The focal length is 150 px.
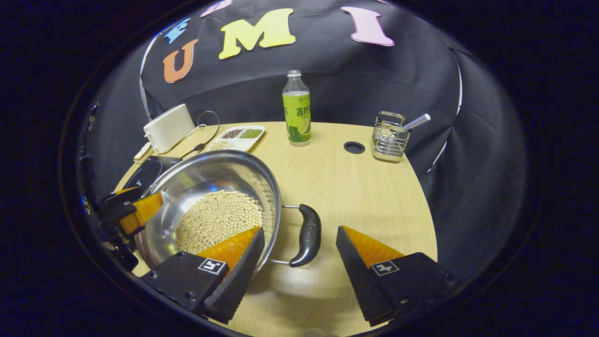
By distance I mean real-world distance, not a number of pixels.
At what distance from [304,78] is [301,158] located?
0.389 metres

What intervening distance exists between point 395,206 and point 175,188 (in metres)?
0.427

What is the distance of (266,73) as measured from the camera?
461 mm

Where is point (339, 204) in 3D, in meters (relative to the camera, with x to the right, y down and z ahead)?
(0.065, 0.063, 0.244)

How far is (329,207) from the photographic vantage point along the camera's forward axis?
0.242 metres

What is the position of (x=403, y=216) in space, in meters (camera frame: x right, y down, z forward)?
(0.180, 0.088, 0.207)

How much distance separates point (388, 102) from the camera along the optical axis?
1.546ft

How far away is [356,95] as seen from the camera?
0.485m

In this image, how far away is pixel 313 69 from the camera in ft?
1.421

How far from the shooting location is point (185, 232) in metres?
0.190

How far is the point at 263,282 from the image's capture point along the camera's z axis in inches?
5.75

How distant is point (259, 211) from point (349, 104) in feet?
1.801

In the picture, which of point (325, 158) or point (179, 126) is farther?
point (179, 126)

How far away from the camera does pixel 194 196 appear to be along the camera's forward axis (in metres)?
0.247

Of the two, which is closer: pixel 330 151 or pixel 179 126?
pixel 330 151

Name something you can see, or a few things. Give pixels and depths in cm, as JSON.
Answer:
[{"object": "pot", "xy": [210, 187], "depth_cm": 26.3}]

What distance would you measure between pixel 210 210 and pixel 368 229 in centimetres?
27.3

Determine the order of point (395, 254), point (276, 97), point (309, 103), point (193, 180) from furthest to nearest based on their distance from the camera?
point (276, 97), point (309, 103), point (193, 180), point (395, 254)
